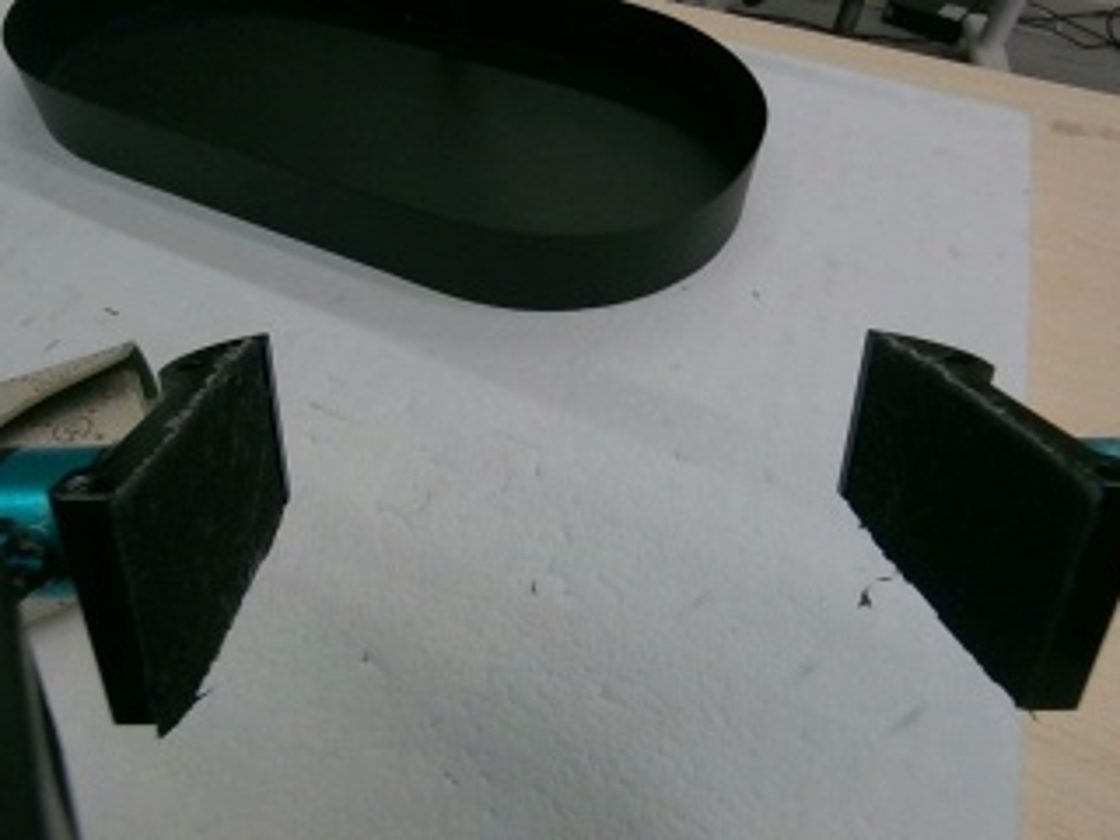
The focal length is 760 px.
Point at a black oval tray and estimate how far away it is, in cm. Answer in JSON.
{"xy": [495, 145], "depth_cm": 29.4}
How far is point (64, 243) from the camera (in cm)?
25.3
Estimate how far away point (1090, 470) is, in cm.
7.2
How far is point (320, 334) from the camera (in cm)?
23.0
